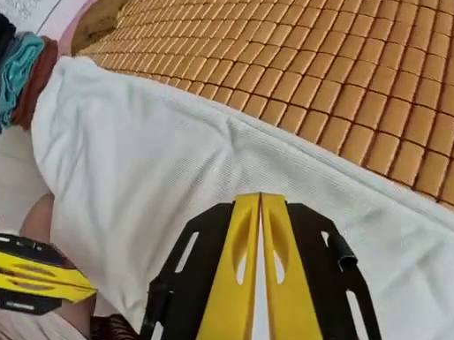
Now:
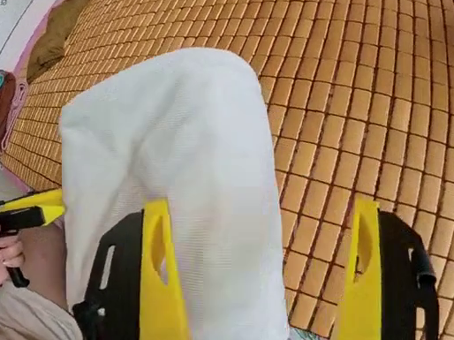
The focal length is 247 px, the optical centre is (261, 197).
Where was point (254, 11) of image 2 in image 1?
[373, 6]
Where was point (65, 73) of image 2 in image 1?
[115, 48]
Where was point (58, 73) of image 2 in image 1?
[107, 47]
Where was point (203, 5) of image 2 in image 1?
out of view
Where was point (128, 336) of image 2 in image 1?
on the gripper
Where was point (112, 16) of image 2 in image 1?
out of view
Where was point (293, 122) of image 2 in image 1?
[436, 173]
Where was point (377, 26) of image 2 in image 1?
out of view
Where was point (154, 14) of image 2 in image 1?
out of view
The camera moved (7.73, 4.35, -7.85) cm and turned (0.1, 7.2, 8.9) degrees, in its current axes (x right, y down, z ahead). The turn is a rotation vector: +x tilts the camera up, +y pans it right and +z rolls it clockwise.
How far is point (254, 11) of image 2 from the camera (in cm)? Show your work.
Match in image 1: (373, 6)
Lens distortion: too large to triangulate
Estimated depth ≈ 31.3 cm
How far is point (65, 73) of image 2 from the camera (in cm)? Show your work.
Match in image 1: (115, 48)
Lens distortion: too large to triangulate
Estimated depth ≈ 43.8 cm
